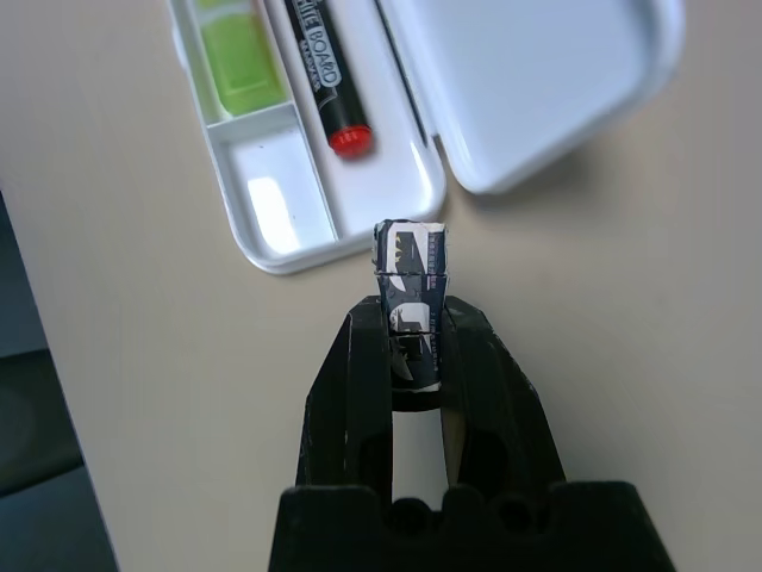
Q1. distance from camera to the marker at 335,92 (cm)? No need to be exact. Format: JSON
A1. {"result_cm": 18}

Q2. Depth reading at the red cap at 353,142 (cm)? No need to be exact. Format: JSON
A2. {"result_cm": 19}

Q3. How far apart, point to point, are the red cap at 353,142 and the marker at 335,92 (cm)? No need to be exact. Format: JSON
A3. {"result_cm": 2}

